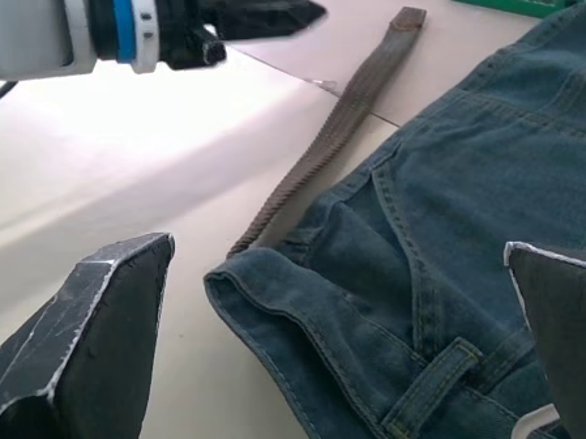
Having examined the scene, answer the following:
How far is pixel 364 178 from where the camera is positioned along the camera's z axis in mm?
327

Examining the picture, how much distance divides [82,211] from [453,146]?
263 mm

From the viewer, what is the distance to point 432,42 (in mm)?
464

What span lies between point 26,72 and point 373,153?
8.65 inches

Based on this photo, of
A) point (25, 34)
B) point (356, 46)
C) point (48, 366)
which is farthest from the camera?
point (356, 46)

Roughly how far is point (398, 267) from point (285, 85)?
0.814 feet

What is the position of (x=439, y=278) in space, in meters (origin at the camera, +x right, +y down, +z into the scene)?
(0.072, 0.029, 0.250)

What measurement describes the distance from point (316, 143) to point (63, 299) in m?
0.31

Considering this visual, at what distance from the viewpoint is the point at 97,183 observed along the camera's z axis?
39.2 centimetres

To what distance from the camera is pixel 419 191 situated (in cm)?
30.8

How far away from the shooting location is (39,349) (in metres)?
0.07

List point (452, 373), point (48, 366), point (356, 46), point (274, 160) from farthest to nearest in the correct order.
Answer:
point (356, 46) → point (274, 160) → point (452, 373) → point (48, 366)

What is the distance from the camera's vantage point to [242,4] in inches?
13.17

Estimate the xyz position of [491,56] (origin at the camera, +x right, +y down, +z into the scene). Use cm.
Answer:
(16.4, -13.4, 41.0)

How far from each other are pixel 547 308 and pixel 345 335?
153mm

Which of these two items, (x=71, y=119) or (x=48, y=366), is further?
(x=71, y=119)

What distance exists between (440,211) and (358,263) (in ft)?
0.20

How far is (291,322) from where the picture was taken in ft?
0.79

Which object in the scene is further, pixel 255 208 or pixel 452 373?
pixel 255 208

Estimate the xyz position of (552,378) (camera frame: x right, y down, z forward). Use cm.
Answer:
(4.5, 2.8, 8.8)

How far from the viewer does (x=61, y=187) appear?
1.296ft

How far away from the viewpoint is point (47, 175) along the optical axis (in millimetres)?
411

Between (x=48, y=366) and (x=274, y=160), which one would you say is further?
(x=274, y=160)
